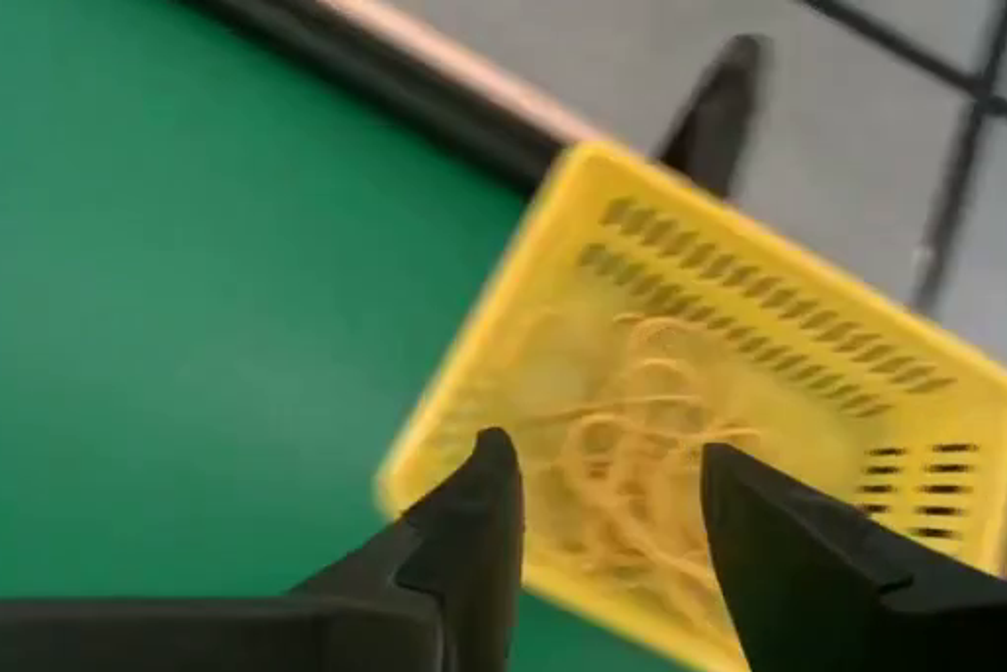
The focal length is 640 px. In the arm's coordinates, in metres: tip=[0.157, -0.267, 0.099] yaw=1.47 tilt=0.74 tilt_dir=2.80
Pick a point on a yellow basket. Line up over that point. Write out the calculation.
Yellow basket: at (665, 334)
Where the gripper would land: (527, 520)
Error right in the image ≈ 0.045 m
Error up in the image ≈ 0.062 m
Image right, in the arm's axes = (cos(yaw), sin(yaw)) = (cos(1.47), sin(1.47)) = (0.101, 0.995)
Image up, in the arm's axes = (-sin(yaw), cos(yaw)) = (-0.995, 0.101)
Move = error right × image right + error up × image up = 0.045 × (0.101, 0.995) + 0.062 × (-0.995, 0.101) = (-0.057, 0.051) m
Goal = tip + move = (0.157, -0.267) + (-0.057, 0.051) = (0.100, -0.216) m
Distance to move = √((-0.057)² + 0.051²) = 0.076 m
Lined up already (within 0.02 m)? 0.076 ≥ 0.02, so no
